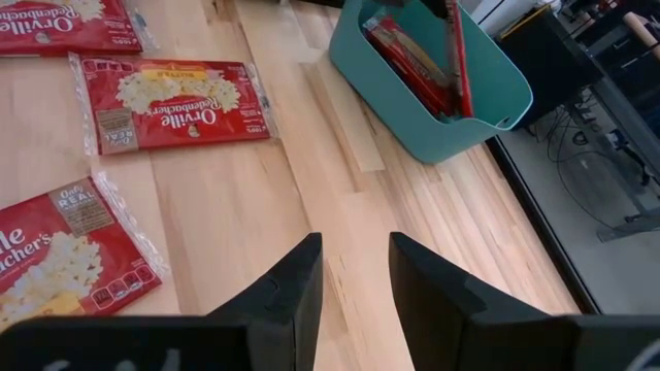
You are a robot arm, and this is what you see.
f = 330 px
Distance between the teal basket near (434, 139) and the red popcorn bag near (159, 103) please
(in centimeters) 32.0 cm
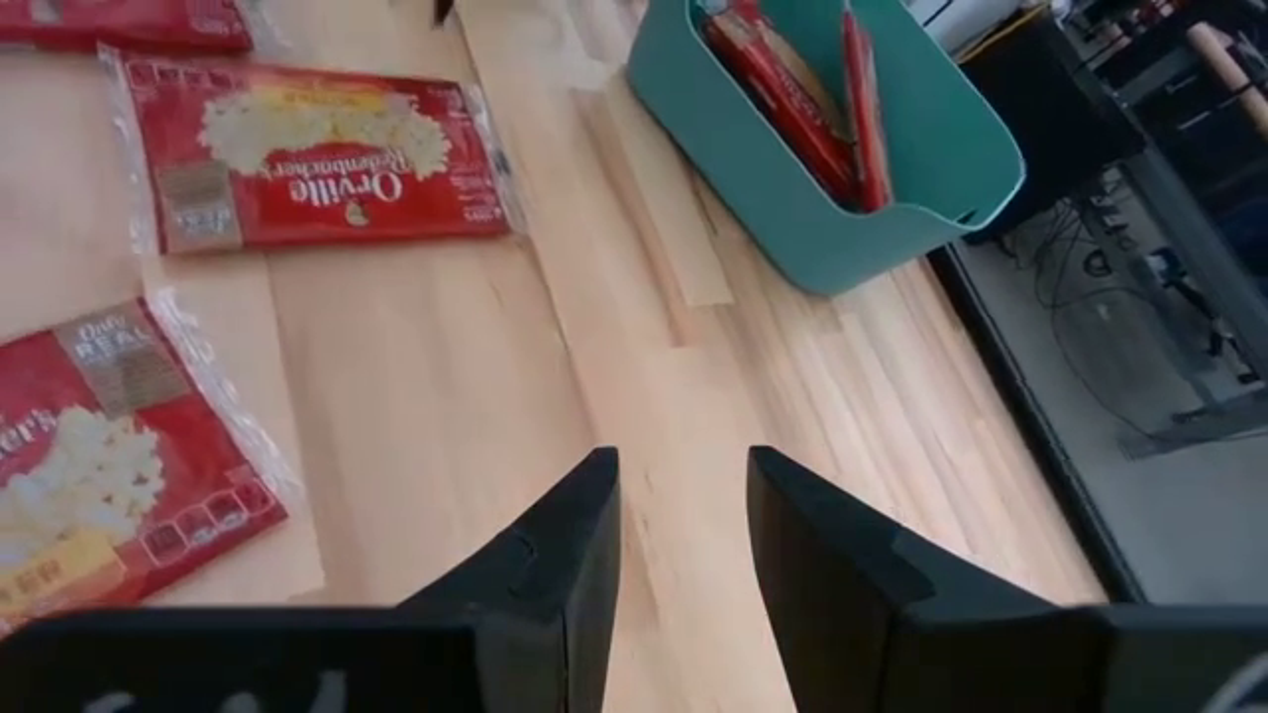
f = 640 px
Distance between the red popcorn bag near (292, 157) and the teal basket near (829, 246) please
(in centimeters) 31.5 cm
